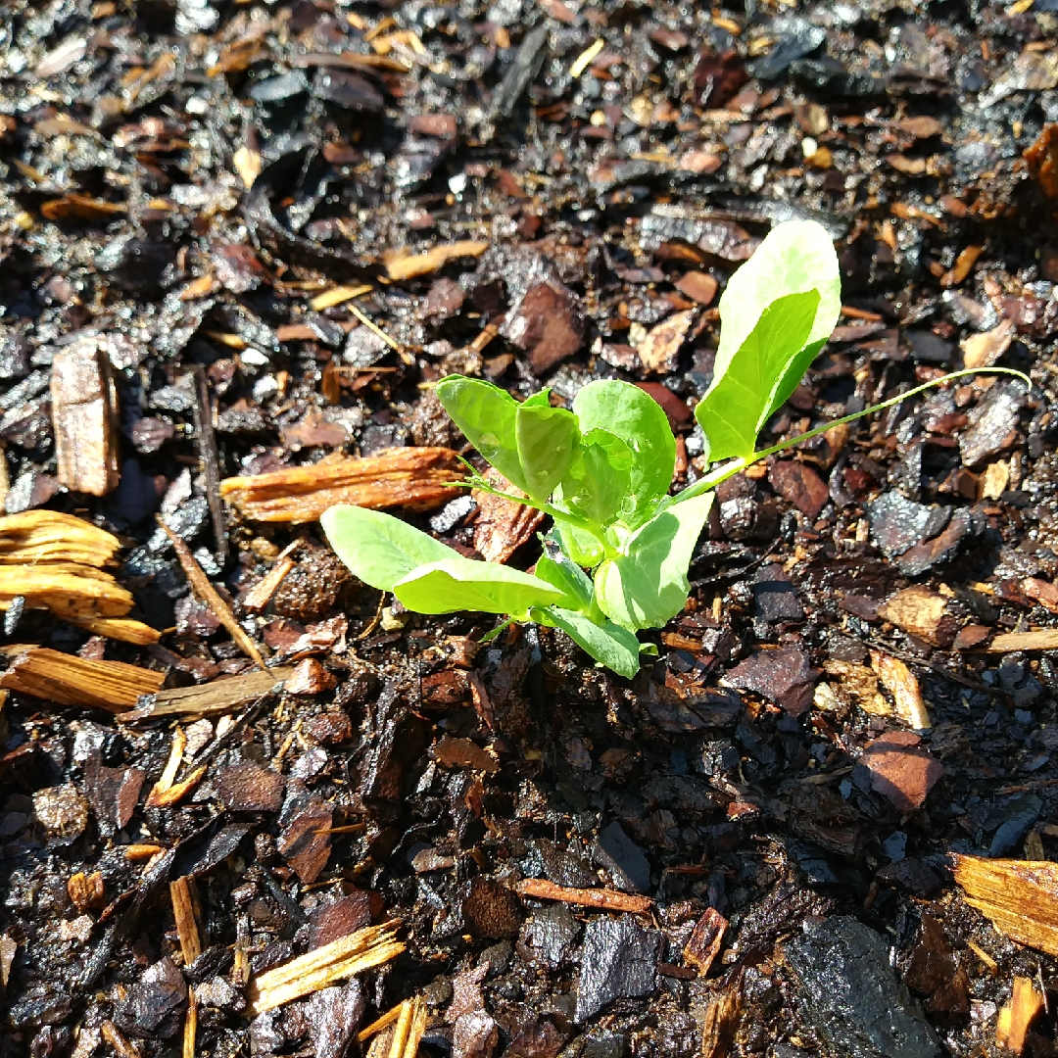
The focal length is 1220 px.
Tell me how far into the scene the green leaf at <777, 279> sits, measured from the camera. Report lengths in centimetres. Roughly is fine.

Somewhere near 21cm.

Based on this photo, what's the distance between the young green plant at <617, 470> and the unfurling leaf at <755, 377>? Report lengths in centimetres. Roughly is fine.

That's roughly 3cm.

